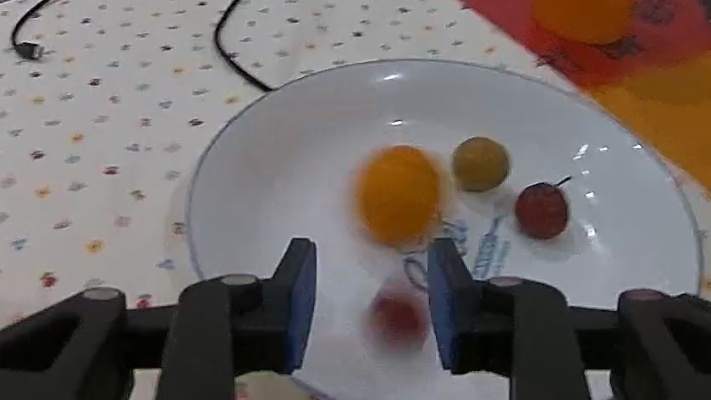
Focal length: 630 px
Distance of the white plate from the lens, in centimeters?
Approximately 27.4 cm

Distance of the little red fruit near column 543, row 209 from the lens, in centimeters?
Approximately 26.8 cm

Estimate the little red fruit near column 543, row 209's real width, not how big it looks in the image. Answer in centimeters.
Approximately 2.4 cm

